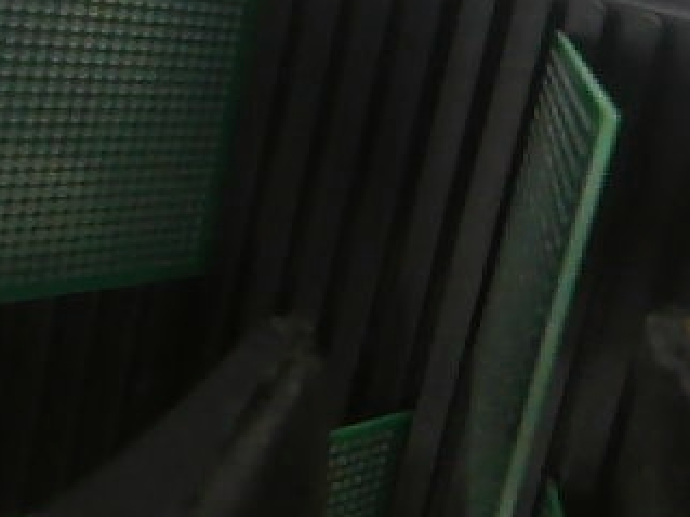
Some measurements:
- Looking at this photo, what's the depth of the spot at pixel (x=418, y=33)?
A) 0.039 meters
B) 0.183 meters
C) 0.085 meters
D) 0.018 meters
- B
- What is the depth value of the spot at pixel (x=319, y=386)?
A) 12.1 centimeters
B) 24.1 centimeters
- A
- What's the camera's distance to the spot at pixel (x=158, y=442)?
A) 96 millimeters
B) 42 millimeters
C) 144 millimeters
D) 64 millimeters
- A
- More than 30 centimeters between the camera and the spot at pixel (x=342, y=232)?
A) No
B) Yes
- A
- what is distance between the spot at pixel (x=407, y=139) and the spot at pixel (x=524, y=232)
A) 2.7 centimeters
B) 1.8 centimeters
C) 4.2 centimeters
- C
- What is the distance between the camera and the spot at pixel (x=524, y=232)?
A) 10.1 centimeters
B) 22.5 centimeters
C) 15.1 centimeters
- C
